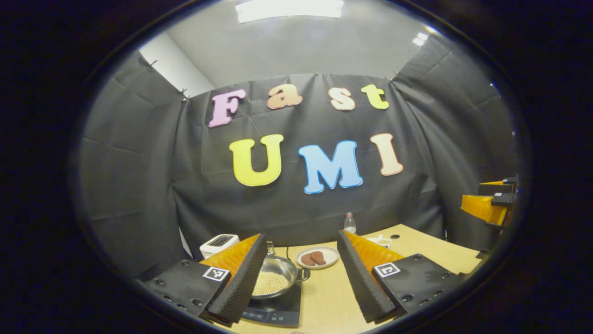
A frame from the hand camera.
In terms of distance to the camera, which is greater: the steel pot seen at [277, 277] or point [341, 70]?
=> Point [341, 70].
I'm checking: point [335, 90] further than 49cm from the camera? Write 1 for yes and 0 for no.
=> 1
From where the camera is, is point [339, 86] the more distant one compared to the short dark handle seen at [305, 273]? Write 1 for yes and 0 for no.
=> 1
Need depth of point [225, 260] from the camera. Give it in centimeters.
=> Roughly 7.9cm.
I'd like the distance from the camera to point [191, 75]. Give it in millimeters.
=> Roughly 1492mm.
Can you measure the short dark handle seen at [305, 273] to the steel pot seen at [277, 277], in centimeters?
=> Roughly 14.7cm.
